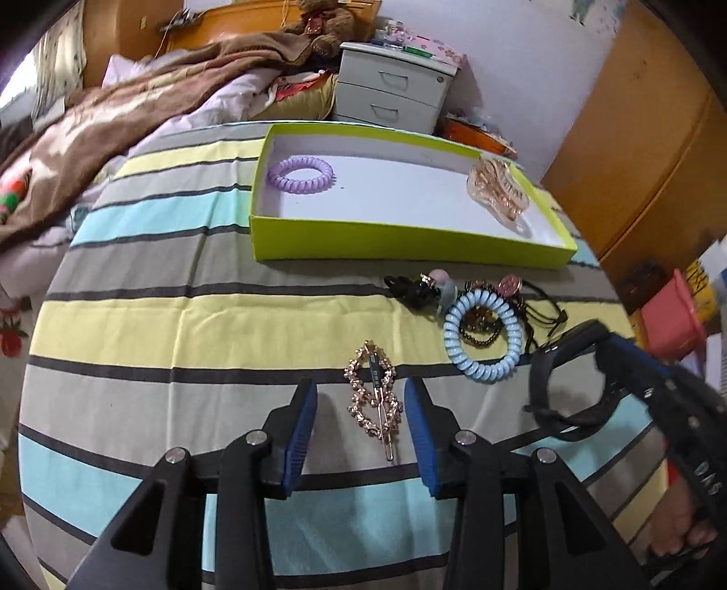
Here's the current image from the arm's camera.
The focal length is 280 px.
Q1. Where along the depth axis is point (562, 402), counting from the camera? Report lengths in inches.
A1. ~6.0 in

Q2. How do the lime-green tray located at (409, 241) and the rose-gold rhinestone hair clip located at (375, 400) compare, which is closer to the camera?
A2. the rose-gold rhinestone hair clip

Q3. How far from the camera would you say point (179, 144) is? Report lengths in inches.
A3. ~9.2 in

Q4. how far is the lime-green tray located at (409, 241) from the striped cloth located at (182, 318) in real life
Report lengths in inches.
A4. ~5.6 in

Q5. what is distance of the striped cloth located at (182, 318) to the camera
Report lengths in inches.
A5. ~5.3 in

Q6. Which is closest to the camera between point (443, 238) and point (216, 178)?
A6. point (443, 238)

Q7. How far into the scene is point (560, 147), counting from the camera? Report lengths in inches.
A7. ~37.2 in

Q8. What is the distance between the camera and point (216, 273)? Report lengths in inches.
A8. ~6.1 in

